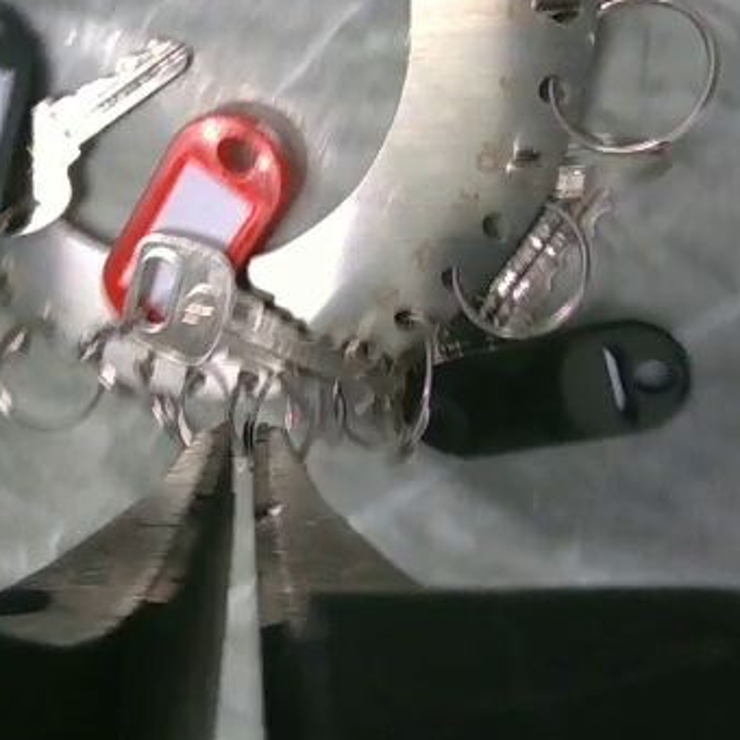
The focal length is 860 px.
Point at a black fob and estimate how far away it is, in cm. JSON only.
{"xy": [560, 390], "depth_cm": 14.6}
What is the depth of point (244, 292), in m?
0.160
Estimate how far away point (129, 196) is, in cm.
16.3
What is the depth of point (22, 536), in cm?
21.5
